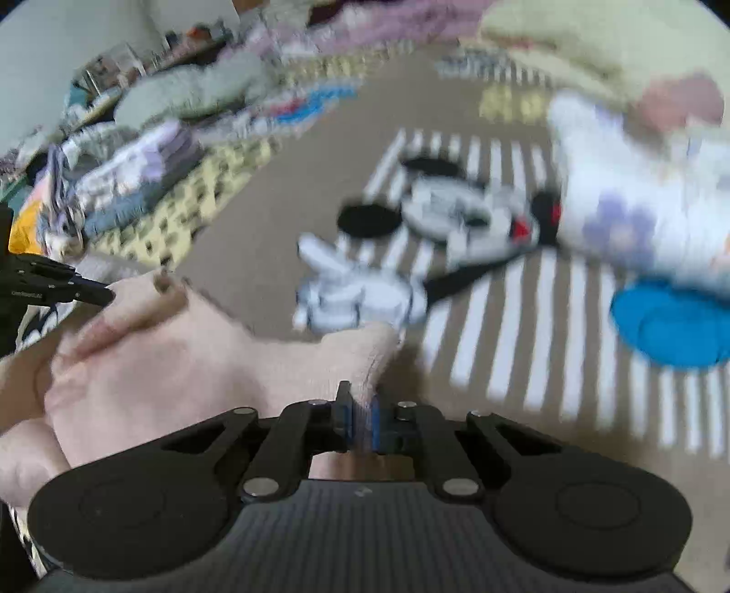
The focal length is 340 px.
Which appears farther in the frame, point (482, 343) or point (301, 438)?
point (482, 343)

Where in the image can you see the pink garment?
[183,365]

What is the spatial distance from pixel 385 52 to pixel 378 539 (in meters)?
1.031

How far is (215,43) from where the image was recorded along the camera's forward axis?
128.1 centimetres

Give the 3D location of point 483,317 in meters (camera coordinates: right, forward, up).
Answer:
(0.081, 0.217, -0.006)

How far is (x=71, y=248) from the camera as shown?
41.0 centimetres

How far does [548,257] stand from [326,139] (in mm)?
338

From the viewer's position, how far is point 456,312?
22.3 centimetres

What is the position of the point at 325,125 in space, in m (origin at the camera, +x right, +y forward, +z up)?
(-0.056, 0.463, 0.277)

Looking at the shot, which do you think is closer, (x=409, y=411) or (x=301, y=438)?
(x=301, y=438)

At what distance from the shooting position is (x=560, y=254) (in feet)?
0.752

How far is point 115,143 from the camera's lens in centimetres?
47.2

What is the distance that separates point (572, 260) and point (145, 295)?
33.5 centimetres

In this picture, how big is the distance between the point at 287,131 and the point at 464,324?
0.439 m

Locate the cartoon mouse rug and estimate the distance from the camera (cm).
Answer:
[456, 215], 27.8 cm

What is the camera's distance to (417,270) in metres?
0.252

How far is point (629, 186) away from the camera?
0.170 metres

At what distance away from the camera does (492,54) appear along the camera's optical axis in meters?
0.604

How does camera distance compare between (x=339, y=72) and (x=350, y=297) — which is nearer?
(x=350, y=297)
